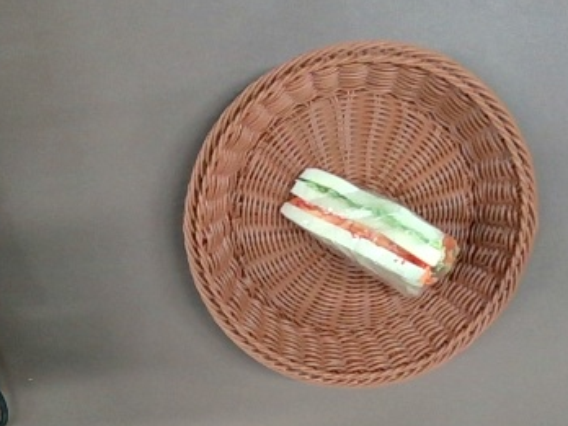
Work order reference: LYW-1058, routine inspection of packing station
What width must the gripper clear to close on the sandwich @ 371,232?
5.5 cm
Width of the round reddish-brown wicker basket @ 253,284 please.
29.5 cm
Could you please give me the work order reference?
The work order reference is LYW-1058.
What's the span of the sandwich @ 371,232 along its longest direction?
14.8 cm
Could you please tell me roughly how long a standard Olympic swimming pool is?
An Olympic swimming pool is 50 metres long.
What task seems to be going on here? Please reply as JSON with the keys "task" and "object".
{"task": "placing an item into a basket or picking it up from one", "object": "sandwich"}
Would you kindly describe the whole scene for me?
A round, reddish-brown wicker basket sits on a plain grey surface, seen from above. Inside it lies what looks like a sandwich with white bread and green and red-orange fillings. A small dark object is just visible at the lower left edge.
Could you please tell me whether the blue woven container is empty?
The woven container is reddish-brown rather than blue, and it isn't empty, as it holds what looks like a sandwich.
